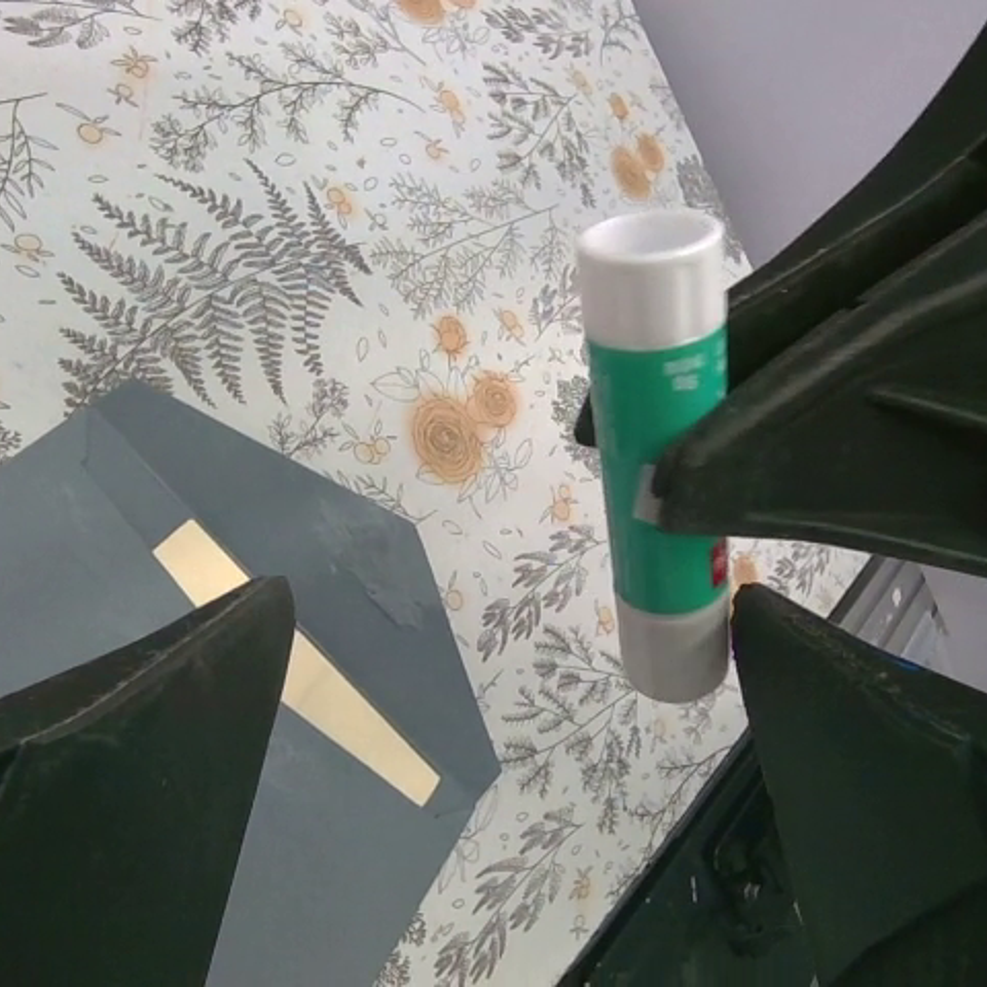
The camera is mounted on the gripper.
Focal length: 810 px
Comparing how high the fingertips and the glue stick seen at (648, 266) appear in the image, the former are lower.
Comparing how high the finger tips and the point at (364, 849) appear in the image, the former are higher.
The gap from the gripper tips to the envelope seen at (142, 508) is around 0.186 meters.
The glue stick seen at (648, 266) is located 0.071 meters from the end effector's fingertips.
